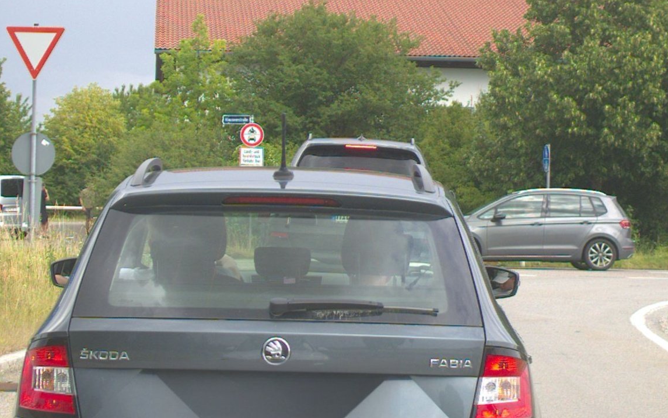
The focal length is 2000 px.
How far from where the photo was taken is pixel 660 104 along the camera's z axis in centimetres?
4910

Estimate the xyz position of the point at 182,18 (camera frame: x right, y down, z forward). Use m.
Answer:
(-5.29, -6.58, 69.61)

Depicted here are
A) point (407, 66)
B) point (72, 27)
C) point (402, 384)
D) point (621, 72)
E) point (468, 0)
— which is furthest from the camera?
point (468, 0)

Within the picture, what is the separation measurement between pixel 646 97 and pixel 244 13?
25.1 meters

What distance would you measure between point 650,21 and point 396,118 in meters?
9.58

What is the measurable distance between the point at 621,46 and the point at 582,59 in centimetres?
370

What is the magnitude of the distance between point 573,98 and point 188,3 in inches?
1044

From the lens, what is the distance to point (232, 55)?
6201 centimetres

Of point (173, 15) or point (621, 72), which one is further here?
point (173, 15)

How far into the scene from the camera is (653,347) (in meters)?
17.9

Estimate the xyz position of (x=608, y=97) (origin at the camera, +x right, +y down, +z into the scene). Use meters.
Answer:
(6.75, -2.72, 49.22)

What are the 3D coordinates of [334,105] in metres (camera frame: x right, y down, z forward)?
(0.00, -2.94, 57.30)

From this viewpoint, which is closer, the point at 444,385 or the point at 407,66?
the point at 444,385

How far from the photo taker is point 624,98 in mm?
49694

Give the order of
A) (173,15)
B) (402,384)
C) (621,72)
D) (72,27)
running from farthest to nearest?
(173,15), (621,72), (72,27), (402,384)

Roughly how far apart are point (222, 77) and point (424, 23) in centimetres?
1180

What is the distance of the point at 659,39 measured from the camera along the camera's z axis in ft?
162

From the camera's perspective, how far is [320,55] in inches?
2276

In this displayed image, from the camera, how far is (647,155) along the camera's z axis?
50.5m

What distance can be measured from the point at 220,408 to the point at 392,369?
48 centimetres

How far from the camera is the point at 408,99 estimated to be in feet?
184

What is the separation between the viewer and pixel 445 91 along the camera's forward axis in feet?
193

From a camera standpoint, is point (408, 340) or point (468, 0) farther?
point (468, 0)
